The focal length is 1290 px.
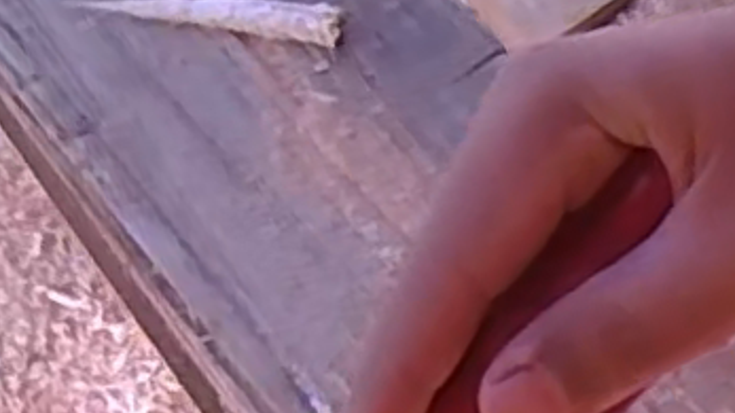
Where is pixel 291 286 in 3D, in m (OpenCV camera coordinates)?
(-0.025, 0.027, 0.437)

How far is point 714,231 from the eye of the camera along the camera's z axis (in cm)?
24.0

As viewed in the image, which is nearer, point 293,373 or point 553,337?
point 553,337

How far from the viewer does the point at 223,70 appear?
48.6 centimetres

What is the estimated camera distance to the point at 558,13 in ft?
4.12

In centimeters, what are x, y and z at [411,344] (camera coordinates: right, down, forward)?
(0.8, 2.6, 24.4)

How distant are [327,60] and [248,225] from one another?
2.80 inches

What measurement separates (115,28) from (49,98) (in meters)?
0.04

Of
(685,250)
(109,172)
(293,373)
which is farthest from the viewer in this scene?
(109,172)

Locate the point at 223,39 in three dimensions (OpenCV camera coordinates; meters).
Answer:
(-0.053, -0.063, 0.490)

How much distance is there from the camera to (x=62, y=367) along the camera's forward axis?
1237 millimetres

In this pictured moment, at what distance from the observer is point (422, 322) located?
0.24 metres

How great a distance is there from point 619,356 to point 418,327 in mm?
38

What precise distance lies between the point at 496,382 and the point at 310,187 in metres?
0.22

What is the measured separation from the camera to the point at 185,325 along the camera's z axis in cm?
44.0

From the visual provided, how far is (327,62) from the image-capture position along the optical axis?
478mm

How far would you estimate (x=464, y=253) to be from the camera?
9.73 inches

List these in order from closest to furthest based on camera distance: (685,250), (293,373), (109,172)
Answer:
(685,250) < (293,373) < (109,172)

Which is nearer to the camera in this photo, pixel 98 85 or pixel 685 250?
pixel 685 250

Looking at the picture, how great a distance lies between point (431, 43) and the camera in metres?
0.48

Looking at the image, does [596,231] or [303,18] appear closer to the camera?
[596,231]

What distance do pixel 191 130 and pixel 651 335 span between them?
26.9cm

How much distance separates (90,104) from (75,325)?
2.599 ft
